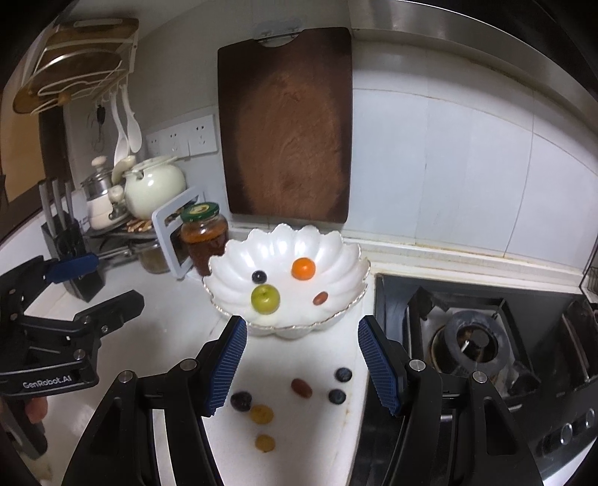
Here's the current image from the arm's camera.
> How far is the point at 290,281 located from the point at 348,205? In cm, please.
18.2 centimeters
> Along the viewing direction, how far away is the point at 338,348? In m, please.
0.317 meters
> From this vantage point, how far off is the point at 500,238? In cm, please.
38.1 centimeters
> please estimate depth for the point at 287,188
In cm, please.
44.0 centimeters
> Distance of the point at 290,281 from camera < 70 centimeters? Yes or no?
Yes
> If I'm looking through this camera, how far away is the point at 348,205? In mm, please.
423 millimeters
